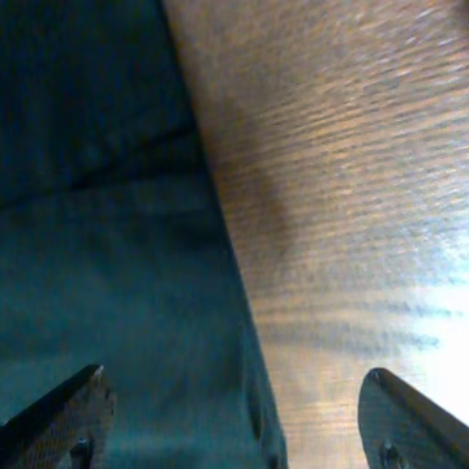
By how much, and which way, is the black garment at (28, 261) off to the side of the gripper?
left: 0.081 meters
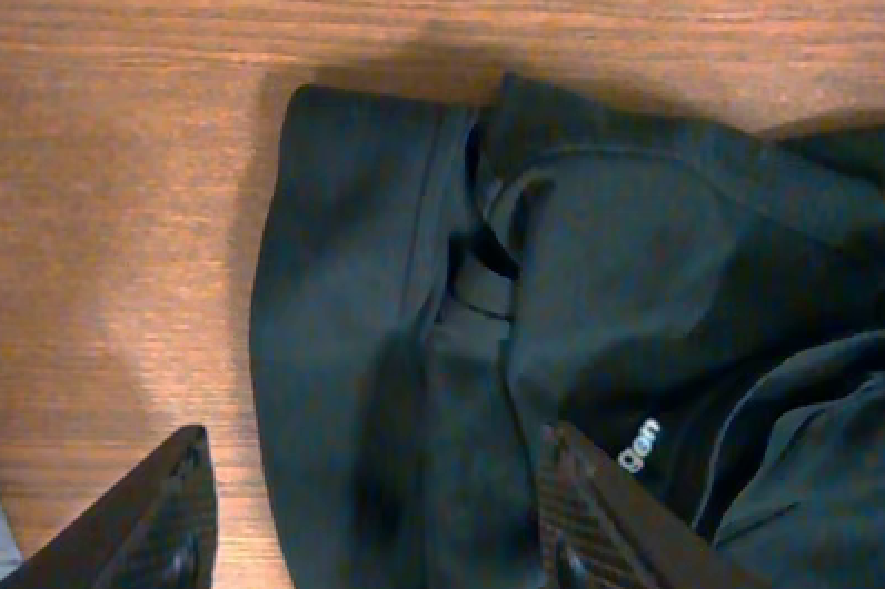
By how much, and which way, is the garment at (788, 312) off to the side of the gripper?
right: 0.147 meters
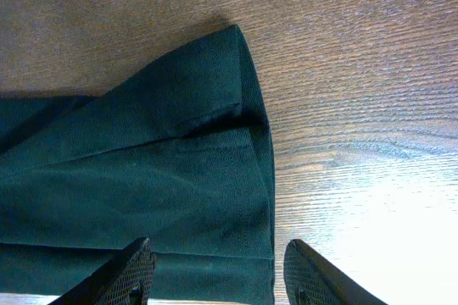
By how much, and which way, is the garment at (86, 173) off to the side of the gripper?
left: 0.100 meters
